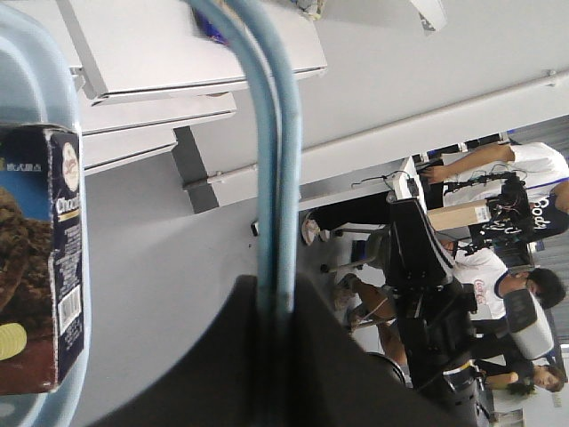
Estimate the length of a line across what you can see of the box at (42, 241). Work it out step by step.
True size ≈ 12.0 cm
Endpoints: (42, 125), (42, 391)
Size in the image = 391 - 125 = 266 px
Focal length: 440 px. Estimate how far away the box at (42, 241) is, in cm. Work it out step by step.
Distance from the camera = focal length × true size / size in the image = 440 × 12.0 / 266 = 19.8 cm
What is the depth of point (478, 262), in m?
2.351
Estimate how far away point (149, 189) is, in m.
1.501
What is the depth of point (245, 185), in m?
1.591
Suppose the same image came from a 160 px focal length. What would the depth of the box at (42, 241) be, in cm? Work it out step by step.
Distance from the camera = focal length × true size / size in the image = 160 × 12.0 / 266 = 7.2 cm
